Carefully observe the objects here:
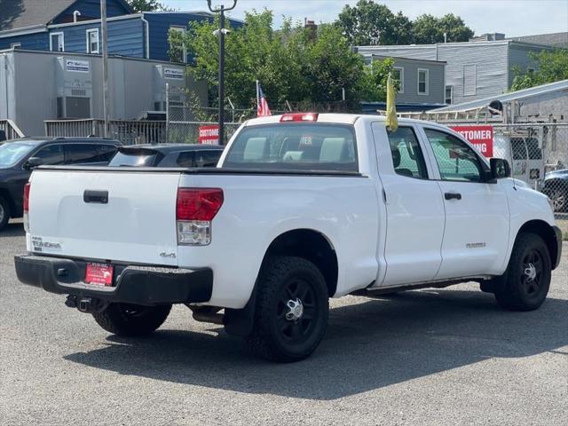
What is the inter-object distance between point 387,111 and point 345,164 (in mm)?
735

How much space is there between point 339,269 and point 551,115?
1951cm

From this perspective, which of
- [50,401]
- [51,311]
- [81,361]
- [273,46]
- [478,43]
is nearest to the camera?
[50,401]

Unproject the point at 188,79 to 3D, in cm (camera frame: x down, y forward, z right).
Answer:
(-537, 3728, -384)

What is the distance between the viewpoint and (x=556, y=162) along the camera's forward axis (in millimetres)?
24562

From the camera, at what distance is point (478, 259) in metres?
8.91

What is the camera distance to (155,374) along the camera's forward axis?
22.9ft

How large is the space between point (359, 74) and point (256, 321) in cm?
3191

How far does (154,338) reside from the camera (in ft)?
27.1

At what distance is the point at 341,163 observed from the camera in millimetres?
8055

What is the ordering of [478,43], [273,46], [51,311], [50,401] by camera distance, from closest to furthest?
[50,401] < [51,311] < [273,46] < [478,43]

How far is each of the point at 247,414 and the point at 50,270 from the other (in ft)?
7.10

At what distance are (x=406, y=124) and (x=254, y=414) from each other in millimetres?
3593

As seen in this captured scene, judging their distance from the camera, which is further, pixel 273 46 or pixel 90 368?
pixel 273 46

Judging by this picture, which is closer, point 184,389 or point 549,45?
point 184,389

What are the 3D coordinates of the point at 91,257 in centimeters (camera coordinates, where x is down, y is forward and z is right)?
(34, 704, -146)

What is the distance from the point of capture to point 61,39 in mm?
43500

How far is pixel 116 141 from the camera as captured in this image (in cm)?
1866

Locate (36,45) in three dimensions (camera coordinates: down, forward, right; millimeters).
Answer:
(-7951, 44062, -11747)

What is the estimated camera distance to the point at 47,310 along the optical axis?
9430mm

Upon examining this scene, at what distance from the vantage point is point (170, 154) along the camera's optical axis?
563 inches

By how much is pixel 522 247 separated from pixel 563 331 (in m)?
1.16

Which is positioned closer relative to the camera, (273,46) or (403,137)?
(403,137)
